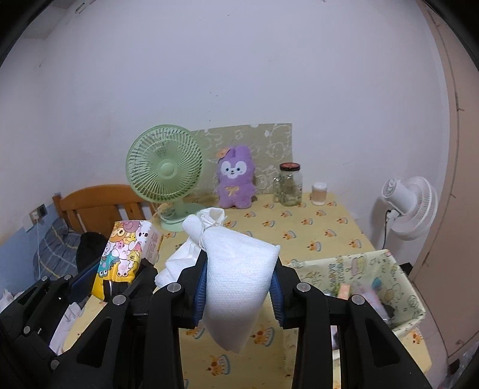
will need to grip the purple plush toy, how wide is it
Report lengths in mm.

120 mm

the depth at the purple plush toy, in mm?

621 mm

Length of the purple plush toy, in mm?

222 mm

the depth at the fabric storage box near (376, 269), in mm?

249 mm

